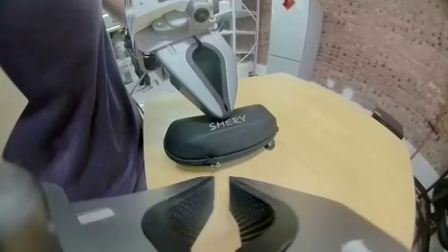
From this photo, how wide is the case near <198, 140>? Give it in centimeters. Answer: 4.9 centimeters
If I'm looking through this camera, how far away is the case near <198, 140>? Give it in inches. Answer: 5.0 inches
